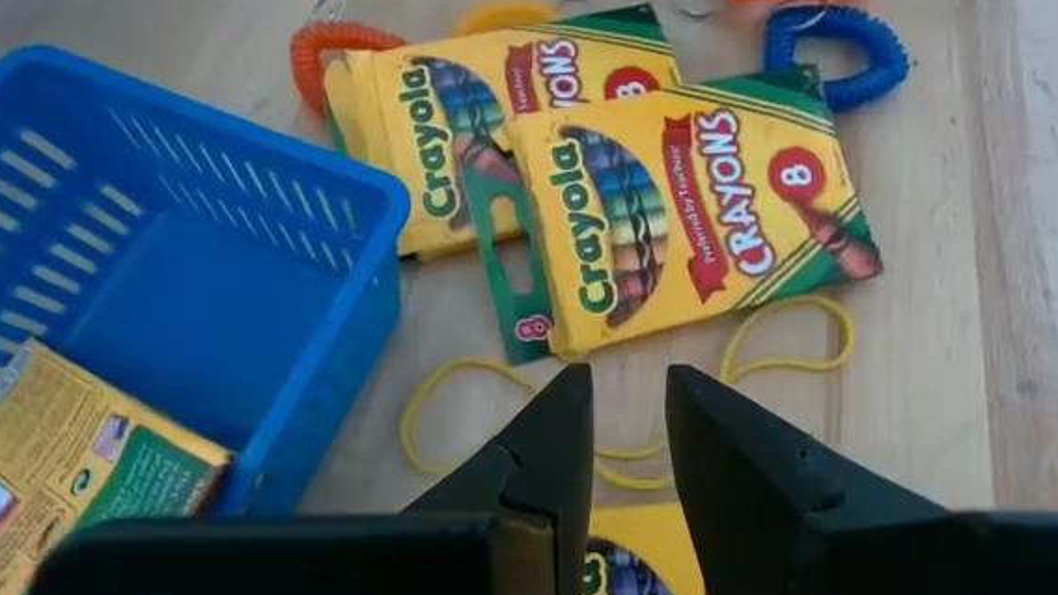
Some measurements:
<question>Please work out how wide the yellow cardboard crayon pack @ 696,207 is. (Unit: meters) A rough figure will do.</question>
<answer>Best guess: 0.07 meters.</answer>
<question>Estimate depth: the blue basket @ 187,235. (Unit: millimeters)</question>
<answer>The camera is 188 millimeters from the blue basket @ 187,235.</answer>
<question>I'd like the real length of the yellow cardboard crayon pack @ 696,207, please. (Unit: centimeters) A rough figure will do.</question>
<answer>9 centimeters end to end.</answer>
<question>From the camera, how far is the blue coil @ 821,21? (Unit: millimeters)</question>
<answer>The blue coil @ 821,21 sits about 220 millimeters away.</answer>
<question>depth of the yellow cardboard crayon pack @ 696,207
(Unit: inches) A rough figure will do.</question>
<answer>Its depth is about 7 inches.</answer>
